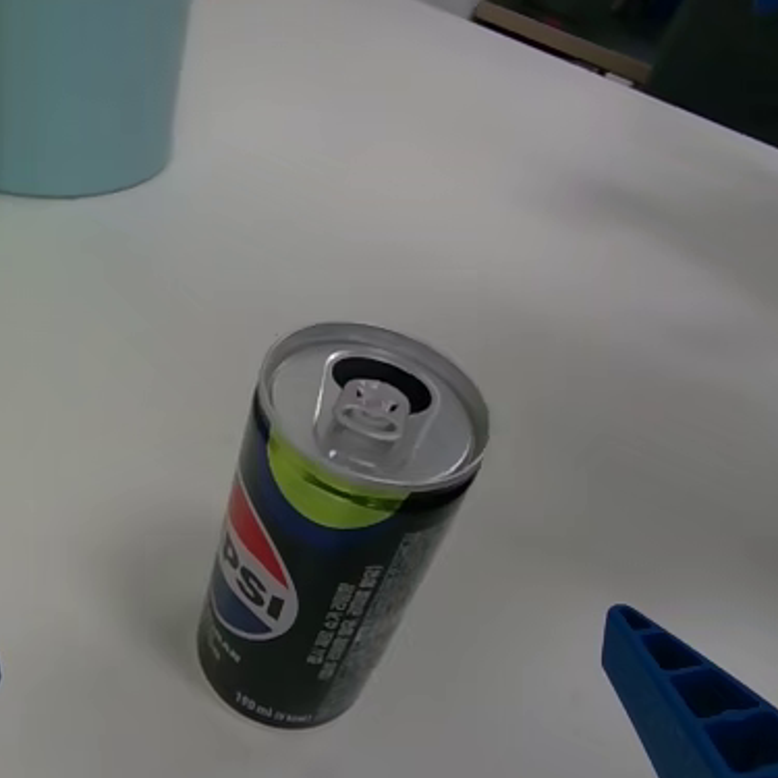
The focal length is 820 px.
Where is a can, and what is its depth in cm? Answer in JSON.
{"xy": [341, 528], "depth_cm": 16.8}
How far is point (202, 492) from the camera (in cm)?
28.2
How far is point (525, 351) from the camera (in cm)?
38.9
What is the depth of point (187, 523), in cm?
27.0
